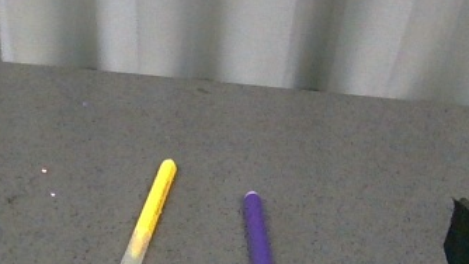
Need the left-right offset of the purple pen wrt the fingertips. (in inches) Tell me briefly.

2.7 inches to the right, approximately.

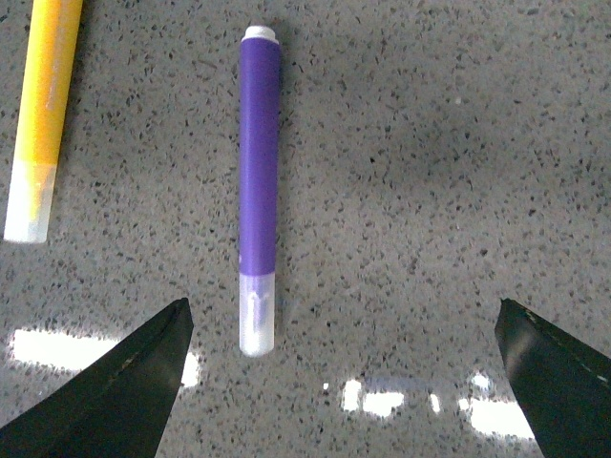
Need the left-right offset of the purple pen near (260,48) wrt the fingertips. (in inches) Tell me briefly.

1.0 inches to the left, approximately.

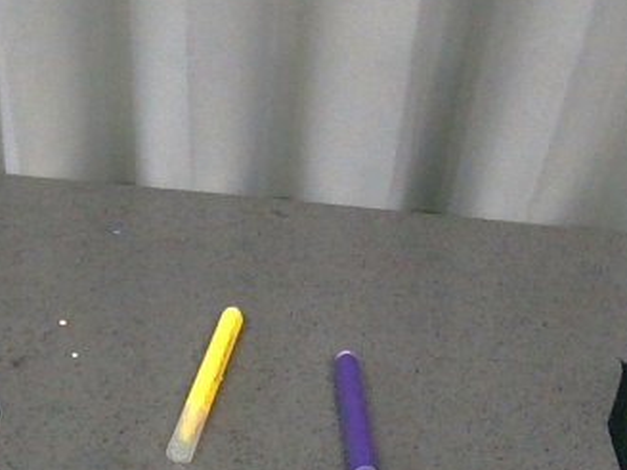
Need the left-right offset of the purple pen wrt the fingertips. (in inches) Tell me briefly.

2.6 inches to the right, approximately.

